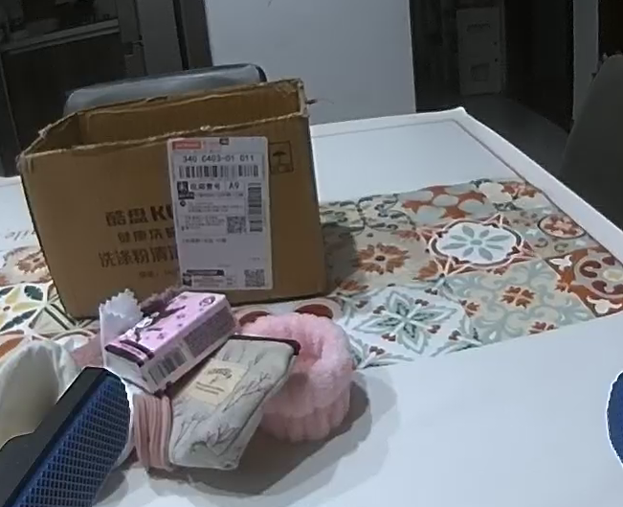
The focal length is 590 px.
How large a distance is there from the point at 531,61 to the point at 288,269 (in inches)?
129.55

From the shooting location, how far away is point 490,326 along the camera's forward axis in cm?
41.3

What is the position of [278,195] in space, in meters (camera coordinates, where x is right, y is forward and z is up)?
(-0.024, 0.432, 0.042)

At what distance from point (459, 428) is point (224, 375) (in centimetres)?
14.0

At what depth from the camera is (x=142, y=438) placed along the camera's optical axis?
1.023ft

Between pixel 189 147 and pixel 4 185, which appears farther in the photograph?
pixel 4 185

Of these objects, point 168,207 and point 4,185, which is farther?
point 4,185

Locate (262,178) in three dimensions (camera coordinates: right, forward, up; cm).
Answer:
(-3.6, 42.5, 5.4)

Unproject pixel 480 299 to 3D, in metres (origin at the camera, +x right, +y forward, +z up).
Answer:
(0.131, 0.447, -0.037)

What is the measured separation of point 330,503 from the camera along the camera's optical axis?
29.8 centimetres

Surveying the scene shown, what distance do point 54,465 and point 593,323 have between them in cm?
39.5

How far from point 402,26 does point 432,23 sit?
215.9 cm

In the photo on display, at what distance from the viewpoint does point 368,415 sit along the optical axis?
353 millimetres

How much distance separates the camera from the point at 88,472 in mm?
94

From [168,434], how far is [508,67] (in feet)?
12.206

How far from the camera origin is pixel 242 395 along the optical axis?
0.291 metres

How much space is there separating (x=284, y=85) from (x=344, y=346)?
28.5 cm

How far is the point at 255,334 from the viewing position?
359 mm

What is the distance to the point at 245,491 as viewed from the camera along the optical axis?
12.23 inches

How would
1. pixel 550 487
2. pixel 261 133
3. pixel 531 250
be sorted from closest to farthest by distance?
pixel 550 487
pixel 261 133
pixel 531 250

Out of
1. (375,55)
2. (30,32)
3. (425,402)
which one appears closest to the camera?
(425,402)

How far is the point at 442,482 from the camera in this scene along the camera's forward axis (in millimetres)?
299

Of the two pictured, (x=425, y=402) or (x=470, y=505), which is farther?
(x=425, y=402)
